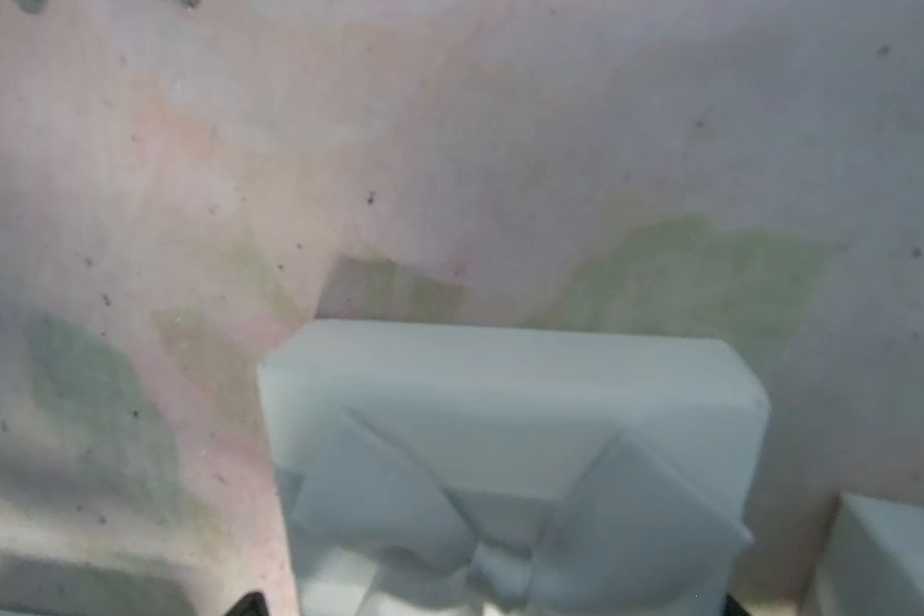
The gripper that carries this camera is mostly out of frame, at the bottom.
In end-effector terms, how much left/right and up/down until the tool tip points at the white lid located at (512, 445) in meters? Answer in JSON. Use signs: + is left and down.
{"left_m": -0.006, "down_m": -0.039}
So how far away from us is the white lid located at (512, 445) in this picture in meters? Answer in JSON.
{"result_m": 0.074}
